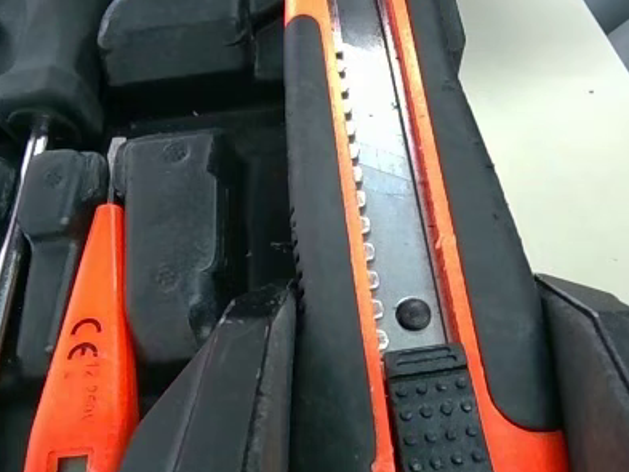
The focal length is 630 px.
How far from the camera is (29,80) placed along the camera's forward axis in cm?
14.7

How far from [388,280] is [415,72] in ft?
0.16

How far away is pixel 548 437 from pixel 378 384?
25mm

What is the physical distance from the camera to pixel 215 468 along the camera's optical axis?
0.202ft

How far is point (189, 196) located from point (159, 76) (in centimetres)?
4.4

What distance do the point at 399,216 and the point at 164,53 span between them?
0.07m

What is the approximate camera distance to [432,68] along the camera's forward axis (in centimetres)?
12.9

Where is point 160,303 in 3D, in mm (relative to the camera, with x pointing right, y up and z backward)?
(-27, -12, -112)

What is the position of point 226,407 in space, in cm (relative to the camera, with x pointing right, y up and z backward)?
(-1.0, -1.9, -7.0)

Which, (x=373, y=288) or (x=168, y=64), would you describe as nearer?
(x=373, y=288)

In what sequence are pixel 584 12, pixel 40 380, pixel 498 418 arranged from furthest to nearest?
pixel 584 12 > pixel 40 380 > pixel 498 418

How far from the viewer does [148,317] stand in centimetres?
11.4

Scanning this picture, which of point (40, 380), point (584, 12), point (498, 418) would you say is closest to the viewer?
point (498, 418)

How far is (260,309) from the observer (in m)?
0.10

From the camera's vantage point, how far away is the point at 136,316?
0.12m

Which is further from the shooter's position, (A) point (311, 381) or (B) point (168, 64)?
(B) point (168, 64)

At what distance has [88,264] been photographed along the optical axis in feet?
0.41

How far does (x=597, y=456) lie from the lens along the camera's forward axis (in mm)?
71

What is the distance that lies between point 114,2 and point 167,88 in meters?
0.03

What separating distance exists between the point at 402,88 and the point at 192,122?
5.8cm

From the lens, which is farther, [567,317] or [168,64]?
[168,64]

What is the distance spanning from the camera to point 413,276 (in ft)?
0.34

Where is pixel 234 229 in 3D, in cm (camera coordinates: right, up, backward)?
(-1.6, 0.1, -12.8)
